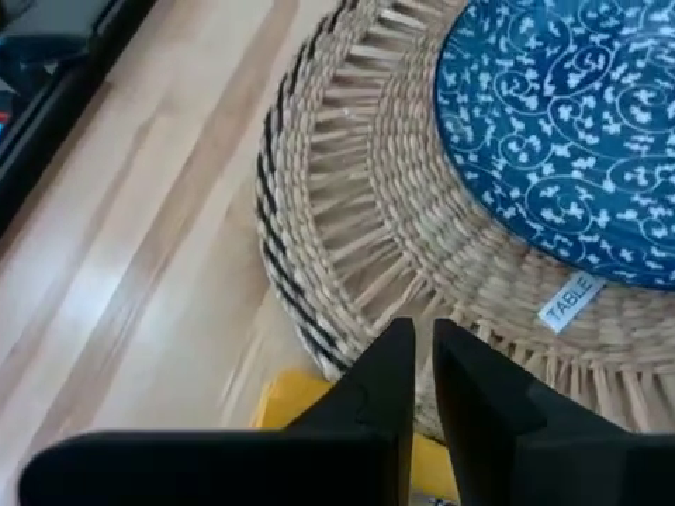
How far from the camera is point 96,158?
1.034ft

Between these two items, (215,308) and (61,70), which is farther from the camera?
(61,70)

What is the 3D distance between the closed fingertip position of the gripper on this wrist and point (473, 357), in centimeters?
2.8

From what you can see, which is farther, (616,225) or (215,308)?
(215,308)

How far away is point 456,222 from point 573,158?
6.3 centimetres

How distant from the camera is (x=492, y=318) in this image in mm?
201

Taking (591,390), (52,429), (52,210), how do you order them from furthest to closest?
(52,210) > (52,429) > (591,390)

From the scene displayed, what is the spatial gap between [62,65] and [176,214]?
157 millimetres

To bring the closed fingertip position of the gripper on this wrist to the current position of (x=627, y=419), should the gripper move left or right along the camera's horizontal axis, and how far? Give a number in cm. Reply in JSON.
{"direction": "right", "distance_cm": 9.7}

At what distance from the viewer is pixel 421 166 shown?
24.4 centimetres

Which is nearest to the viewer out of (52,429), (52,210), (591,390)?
(591,390)

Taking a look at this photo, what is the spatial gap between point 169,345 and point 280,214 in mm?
90

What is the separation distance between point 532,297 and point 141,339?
202 mm

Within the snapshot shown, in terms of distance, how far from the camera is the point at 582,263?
17.5 centimetres

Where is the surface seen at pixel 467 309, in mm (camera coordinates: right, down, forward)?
(60, 26, 206)

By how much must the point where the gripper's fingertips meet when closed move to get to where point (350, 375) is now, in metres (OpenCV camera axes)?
(-0.019, 0.000, -0.033)

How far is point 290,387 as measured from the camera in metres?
0.192

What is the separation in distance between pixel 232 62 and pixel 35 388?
0.754ft

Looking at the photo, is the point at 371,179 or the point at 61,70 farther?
the point at 61,70

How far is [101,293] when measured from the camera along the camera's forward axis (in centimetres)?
27.1

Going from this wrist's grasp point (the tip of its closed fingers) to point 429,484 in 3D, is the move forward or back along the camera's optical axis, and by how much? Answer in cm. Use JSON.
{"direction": "forward", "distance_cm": 6.3}

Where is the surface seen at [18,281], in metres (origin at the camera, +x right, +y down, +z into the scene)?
(-0.189, 0.017, 0.290)

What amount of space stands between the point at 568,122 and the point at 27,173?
1.089ft

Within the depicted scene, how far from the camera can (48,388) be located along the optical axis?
0.256 metres

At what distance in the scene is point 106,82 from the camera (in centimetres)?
34.4

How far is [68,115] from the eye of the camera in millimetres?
331

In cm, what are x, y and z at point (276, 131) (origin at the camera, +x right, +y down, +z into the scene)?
(-3.5, -7.2, 27.6)
